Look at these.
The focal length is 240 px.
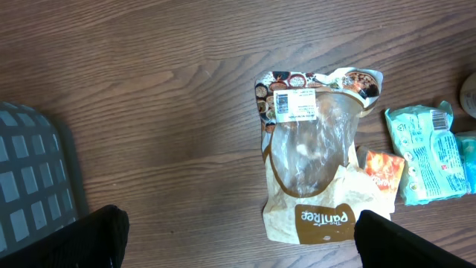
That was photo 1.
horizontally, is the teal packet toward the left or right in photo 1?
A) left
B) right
B
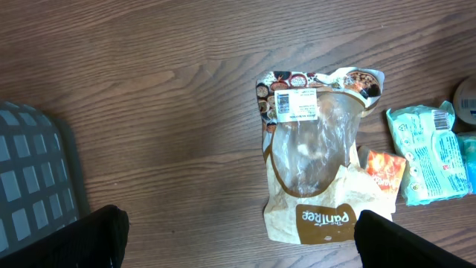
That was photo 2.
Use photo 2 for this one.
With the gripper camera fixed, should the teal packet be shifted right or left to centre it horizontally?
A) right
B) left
B
